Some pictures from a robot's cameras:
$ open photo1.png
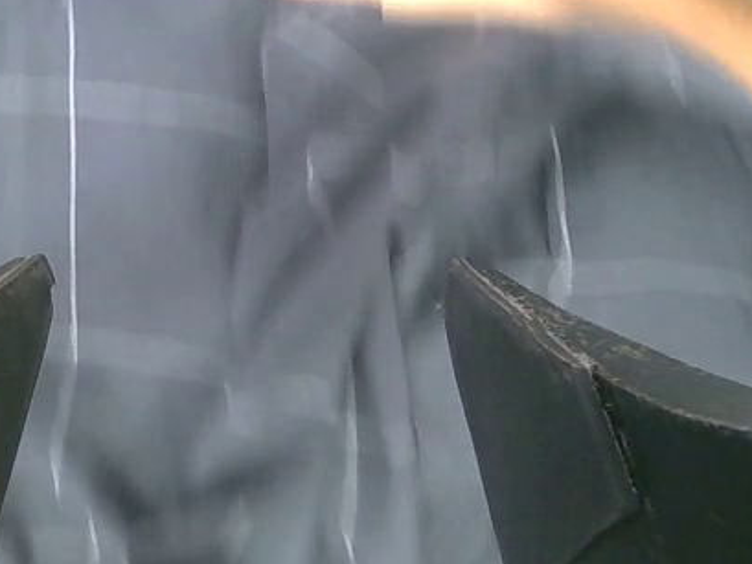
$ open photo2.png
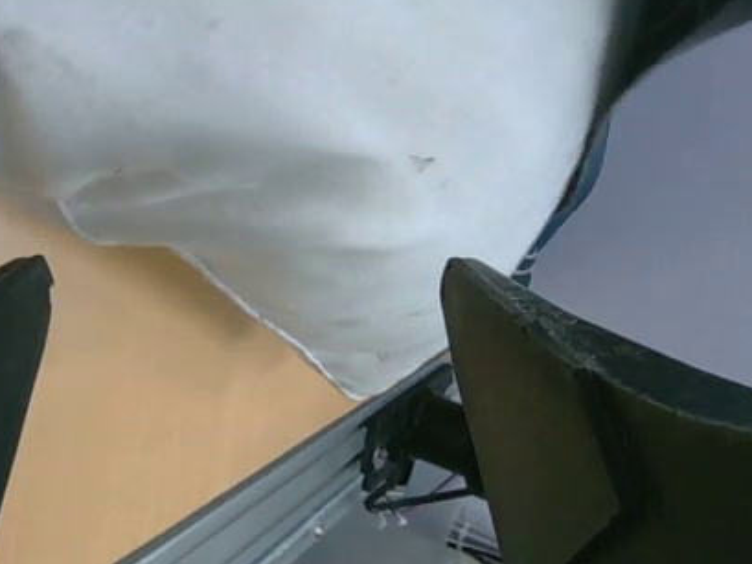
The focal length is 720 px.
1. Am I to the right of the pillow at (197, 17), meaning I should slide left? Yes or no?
yes
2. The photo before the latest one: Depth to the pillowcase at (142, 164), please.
0.259 metres
